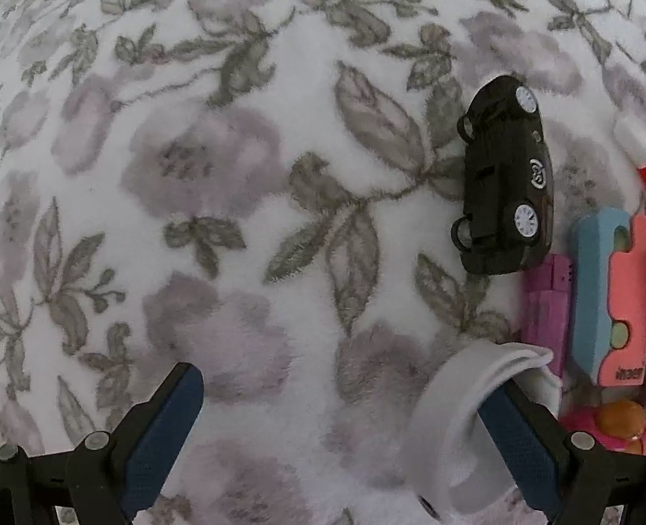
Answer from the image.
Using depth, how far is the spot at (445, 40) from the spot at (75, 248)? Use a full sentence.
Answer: The spot at (75, 248) lies at a distance from the spot at (445, 40) of about 0.20 m.
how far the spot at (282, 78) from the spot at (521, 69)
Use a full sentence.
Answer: The spot at (521, 69) lies at a distance from the spot at (282, 78) of about 0.11 m.
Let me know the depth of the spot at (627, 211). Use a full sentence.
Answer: From where the picture was taken, the spot at (627, 211) is about 0.12 m away.
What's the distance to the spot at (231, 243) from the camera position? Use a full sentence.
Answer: Seen from the camera, the spot at (231, 243) lies at a depth of 0.13 m.
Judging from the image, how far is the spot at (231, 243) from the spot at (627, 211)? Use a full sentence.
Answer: distance from the spot at (231, 243) to the spot at (627, 211) is roughly 0.18 m
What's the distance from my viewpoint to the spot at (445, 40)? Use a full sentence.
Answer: The distance from the camera to the spot at (445, 40) comes out to 0.14 m.
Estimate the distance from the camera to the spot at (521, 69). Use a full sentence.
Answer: The distance from the camera to the spot at (521, 69) comes out to 0.13 m.
